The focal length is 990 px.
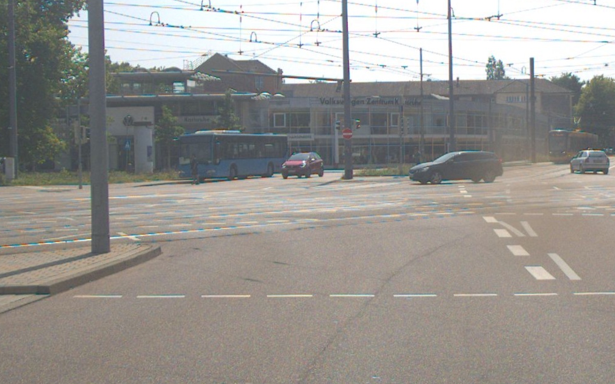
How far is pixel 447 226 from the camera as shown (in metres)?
19.9

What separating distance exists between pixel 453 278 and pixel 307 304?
2.94 metres

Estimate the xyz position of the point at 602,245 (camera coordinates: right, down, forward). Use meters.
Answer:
(5.06, 0.88, 16.56)

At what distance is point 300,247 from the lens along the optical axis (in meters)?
16.5

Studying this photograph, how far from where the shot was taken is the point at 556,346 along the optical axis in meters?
7.89

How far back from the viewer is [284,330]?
8895 millimetres

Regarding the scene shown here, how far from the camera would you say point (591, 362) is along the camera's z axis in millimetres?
7286

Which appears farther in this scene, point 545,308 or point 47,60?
point 47,60

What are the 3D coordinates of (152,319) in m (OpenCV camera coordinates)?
(-1.43, 1.13, 9.40)

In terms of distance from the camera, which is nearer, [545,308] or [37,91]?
[545,308]

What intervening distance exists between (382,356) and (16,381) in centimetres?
264

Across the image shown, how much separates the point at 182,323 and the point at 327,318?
136 cm

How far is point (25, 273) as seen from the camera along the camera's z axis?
39.9ft

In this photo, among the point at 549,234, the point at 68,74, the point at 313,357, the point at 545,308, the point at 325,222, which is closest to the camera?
the point at 313,357

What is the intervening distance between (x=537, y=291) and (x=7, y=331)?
18.9ft

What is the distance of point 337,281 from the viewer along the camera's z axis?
12.2 meters

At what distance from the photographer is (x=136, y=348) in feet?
26.8

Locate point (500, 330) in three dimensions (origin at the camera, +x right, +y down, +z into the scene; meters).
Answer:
(1.71, 1.18, 8.65)

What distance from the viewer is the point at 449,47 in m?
76.0

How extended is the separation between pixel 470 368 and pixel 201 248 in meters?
9.70

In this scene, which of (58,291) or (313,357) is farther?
(58,291)

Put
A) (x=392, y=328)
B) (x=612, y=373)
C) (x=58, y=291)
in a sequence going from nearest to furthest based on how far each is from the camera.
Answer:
1. (x=612, y=373)
2. (x=392, y=328)
3. (x=58, y=291)

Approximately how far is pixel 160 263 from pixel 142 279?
6.00 feet
